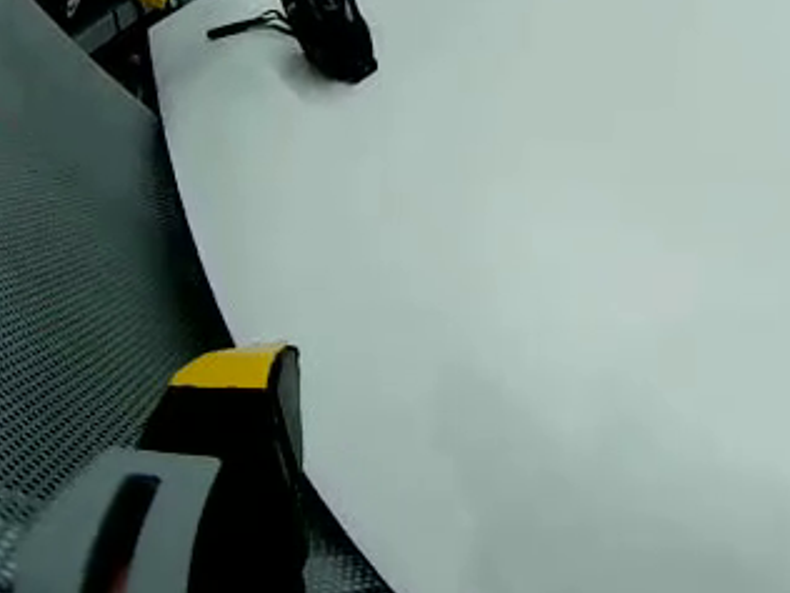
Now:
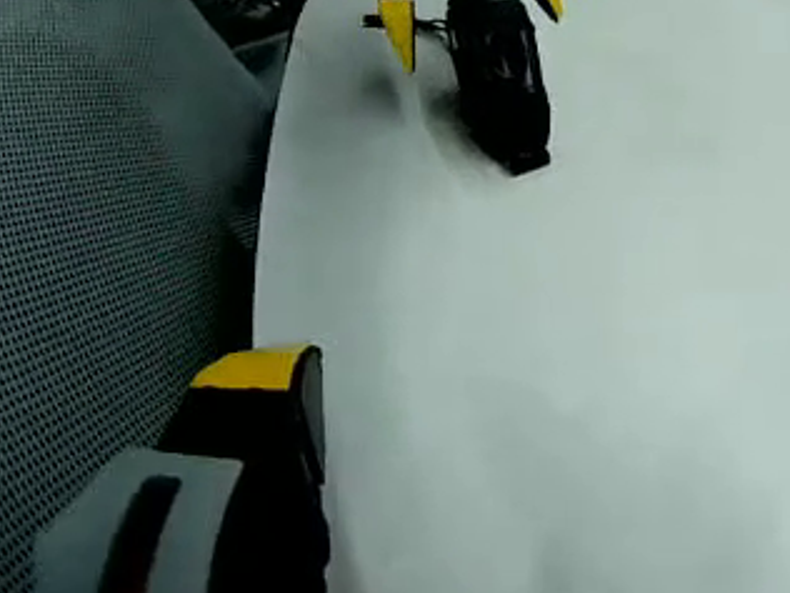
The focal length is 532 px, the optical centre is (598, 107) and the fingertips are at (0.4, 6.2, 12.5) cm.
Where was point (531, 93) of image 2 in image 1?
[352, 21]
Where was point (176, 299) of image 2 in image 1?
[127, 290]
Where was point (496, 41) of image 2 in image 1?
out of view
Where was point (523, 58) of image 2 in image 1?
out of view
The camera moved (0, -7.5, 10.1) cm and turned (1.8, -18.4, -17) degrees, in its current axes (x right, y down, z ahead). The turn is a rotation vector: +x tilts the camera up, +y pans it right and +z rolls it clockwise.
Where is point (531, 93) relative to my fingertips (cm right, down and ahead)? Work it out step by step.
Match in image 1: (352, 21)
Lens distortion: too large to triangulate
Estimated depth ≈ 29.7 cm
Right of the camera = (x - centre x) × depth / focal length = (531 - 598) × 29.7 / 532 = -3.7 cm
Down from the camera = (y - centre y) × depth / focal length = (93 - 107) × 29.7 / 532 = -0.8 cm
From the fingertips = (right, down, depth) - fingertips = (-3.7, -0.8, 29.7) - (0.4, 6.2, 12.5) = (-4.1, -7.0, 17.2) cm
Would the fingertips close on that exact spot? no
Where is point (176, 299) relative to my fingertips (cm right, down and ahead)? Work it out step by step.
Match in image 1: (127, 290)
Lens distortion: too large to triangulate
Estimated depth ≈ 19.7 cm
Right of the camera ≈ -21.9 cm
Down from the camera ≈ 9.9 cm
From the fingertips = (right, down, depth) - fingertips = (-21.9, 9.9, 19.7) - (0.4, 6.2, 12.5) = (-22.3, 3.7, 7.2) cm
Would the fingertips close on that exact spot? no
